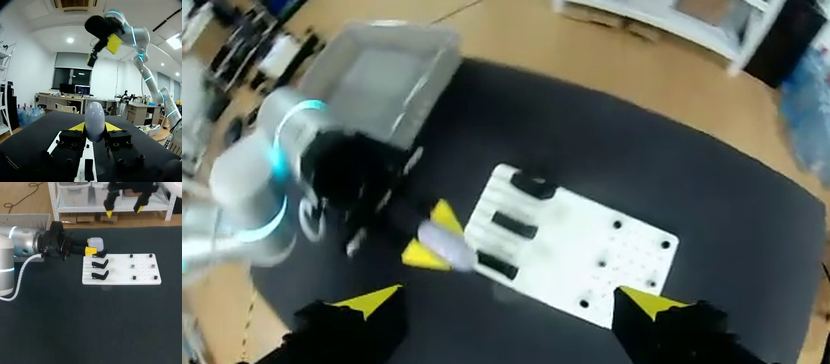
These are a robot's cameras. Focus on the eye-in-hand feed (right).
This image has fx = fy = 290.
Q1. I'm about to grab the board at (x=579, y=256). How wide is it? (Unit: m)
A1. about 0.161 metres

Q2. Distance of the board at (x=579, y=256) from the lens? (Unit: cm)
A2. about 38.3 centimetres

